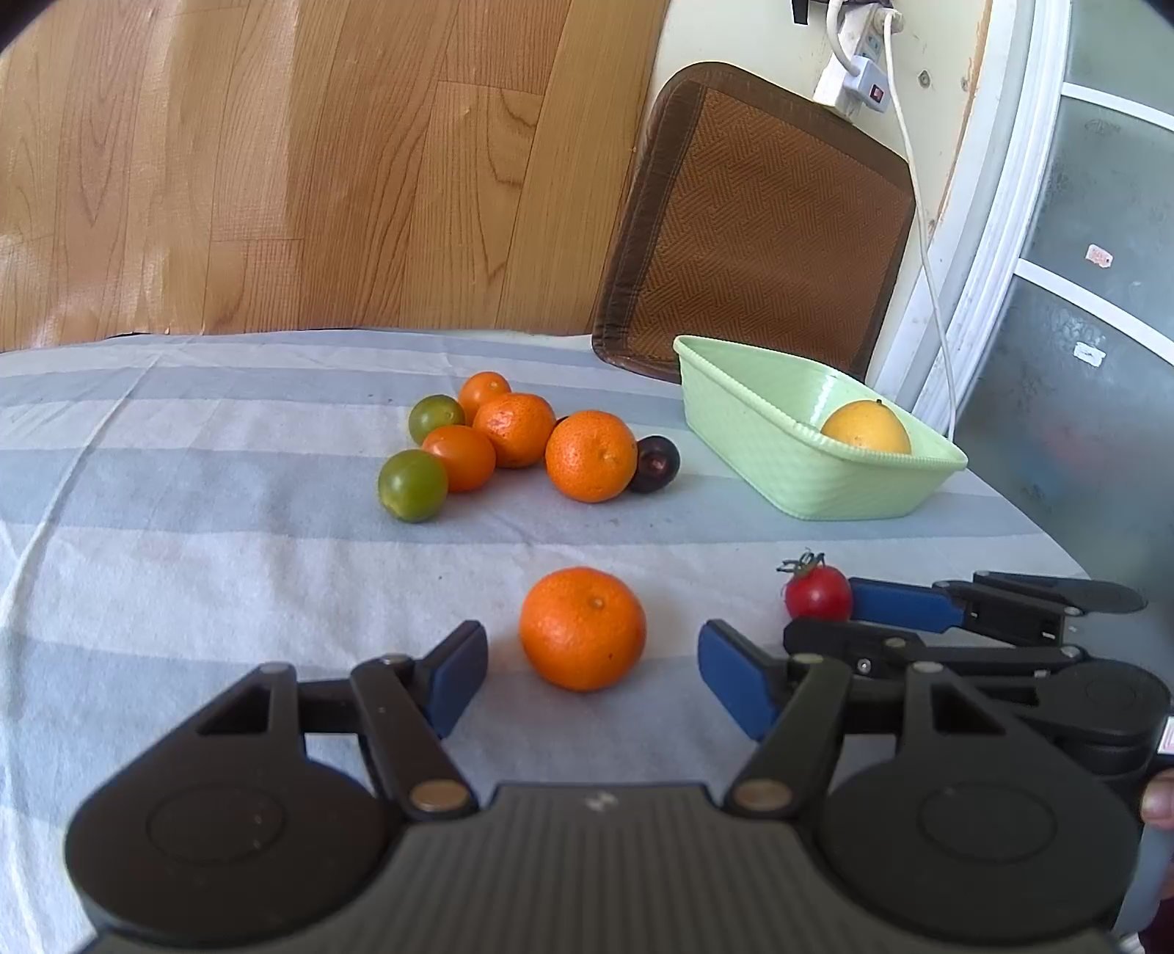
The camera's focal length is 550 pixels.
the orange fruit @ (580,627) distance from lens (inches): 5.9
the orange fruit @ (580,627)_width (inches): 1.5
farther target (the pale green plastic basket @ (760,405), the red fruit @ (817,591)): pale green plastic basket
